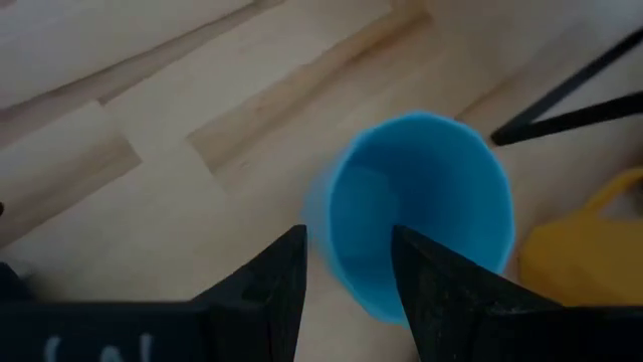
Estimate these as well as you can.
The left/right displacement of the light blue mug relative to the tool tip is 5 cm right.
